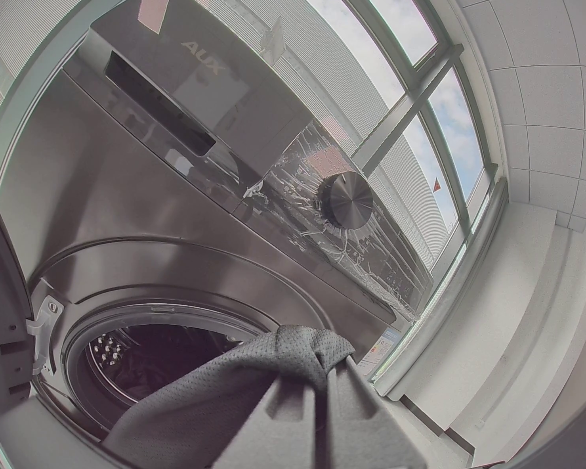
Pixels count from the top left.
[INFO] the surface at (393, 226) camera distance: 252 mm
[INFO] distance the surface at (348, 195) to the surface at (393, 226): 103 mm
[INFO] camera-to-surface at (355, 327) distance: 271 mm
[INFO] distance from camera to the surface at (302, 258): 205 mm
